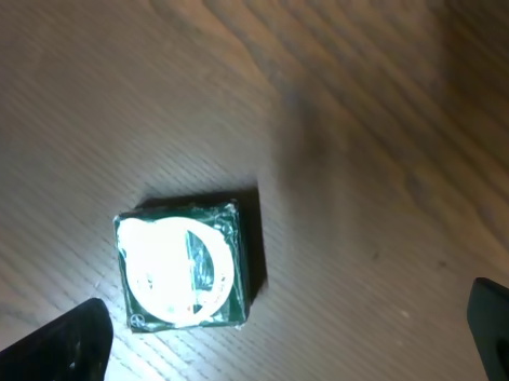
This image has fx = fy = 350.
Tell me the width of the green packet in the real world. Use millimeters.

63

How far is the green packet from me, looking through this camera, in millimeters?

174

